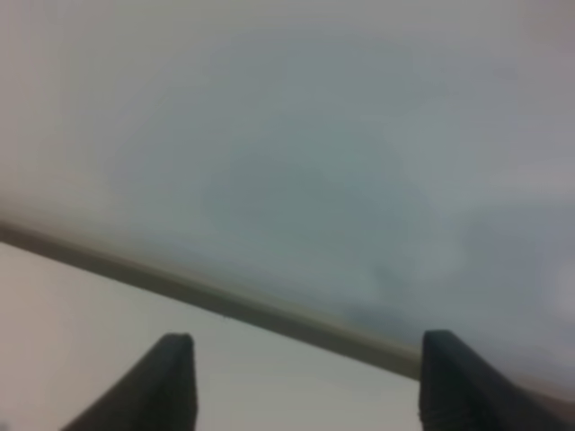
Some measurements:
Question: Between the spot at pixel (516, 262) and the spot at pixel (314, 209), what's the distance?
[A] 38 millimeters
[B] 75 millimeters
[C] 149 millimeters
[D] 295 millimeters
Answer: C

Question: Quick one: depth of the spot at pixel (384, 353)?
[A] 220 millimeters
[B] 316 millimeters
[C] 455 millimeters
[D] 654 millimeters
Answer: C

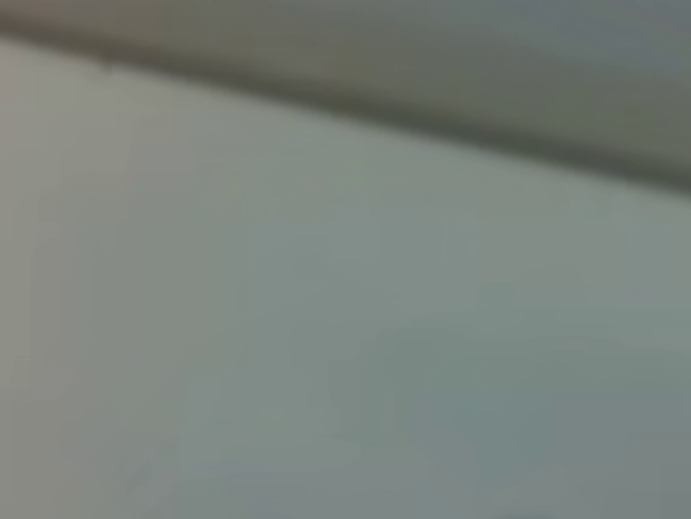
Question: Between the spot at pixel (291, 124) and the spot at pixel (87, 359), what's the distance?
[A] 57 millimeters
[B] 27 millimeters
Answer: A

Question: Quick one: depth of the spot at pixel (592, 196)?
[A] 246 millimeters
[B] 833 millimeters
[C] 453 millimeters
[D] 1532 millimeters
Answer: A

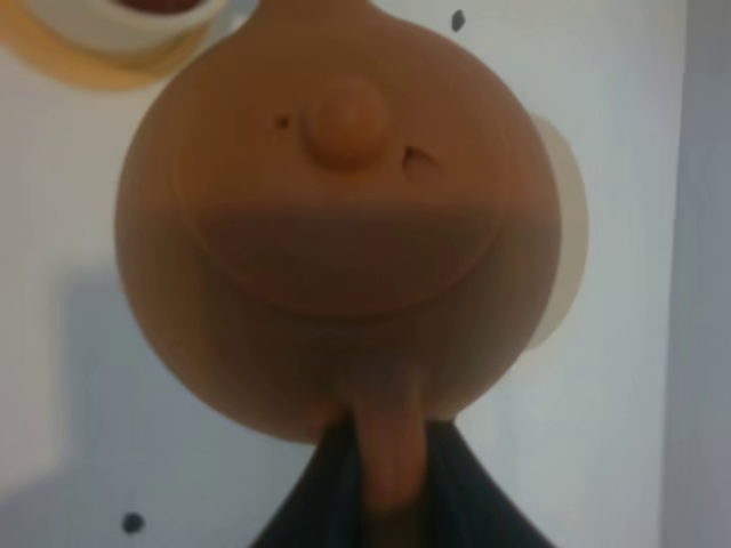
Question: Between the spot at pixel (653, 324) and the spot at pixel (106, 223), what's the distance?
[A] 504 millimeters
[B] 340 millimeters
Answer: B

Question: Quick one: depth of the spot at pixel (26, 524)?
[A] 200 millimeters
[B] 1305 millimeters
[C] 698 millimeters
[D] 373 millimeters
Answer: A

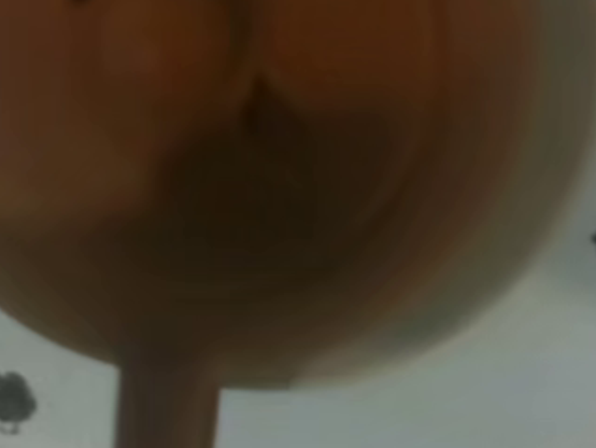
Question: Between the spot at pixel (458, 77) and the spot at pixel (296, 90), what's the distance?
[A] 27 millimeters
[B] 40 millimeters
Answer: A

Question: Quick one: depth of the spot at pixel (557, 75)?
[A] 607 millimeters
[B] 340 millimeters
[C] 191 millimeters
[D] 1083 millimeters
Answer: C

